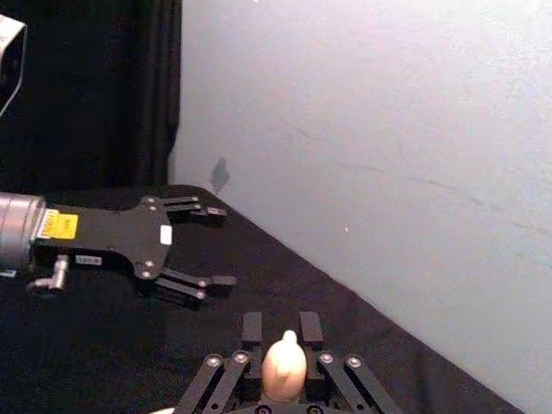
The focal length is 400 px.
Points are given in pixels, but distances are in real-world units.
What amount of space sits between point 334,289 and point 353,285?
2.8cm

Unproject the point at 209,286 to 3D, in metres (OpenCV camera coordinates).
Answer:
(-0.051, 0.061, 0.300)

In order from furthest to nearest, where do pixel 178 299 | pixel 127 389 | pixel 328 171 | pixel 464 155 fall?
pixel 328 171
pixel 464 155
pixel 127 389
pixel 178 299

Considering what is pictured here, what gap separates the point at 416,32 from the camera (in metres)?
0.43

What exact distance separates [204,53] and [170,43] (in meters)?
0.11

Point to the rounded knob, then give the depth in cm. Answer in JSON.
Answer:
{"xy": [283, 364], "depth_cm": 13.5}

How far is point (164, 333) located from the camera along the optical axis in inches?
16.19

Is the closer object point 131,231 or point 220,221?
point 131,231

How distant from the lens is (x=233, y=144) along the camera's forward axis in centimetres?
74.3

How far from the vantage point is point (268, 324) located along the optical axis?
0.45 m

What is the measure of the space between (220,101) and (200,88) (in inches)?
3.38

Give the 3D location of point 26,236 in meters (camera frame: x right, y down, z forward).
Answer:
(-0.174, 0.021, 0.269)

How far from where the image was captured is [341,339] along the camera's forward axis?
0.44 m

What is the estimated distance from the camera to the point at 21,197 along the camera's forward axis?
0.926 feet

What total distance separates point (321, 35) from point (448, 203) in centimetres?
28.8

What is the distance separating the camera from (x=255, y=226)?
69.8cm

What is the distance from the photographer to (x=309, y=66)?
0.57 metres

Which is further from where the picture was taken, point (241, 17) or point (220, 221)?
point (241, 17)
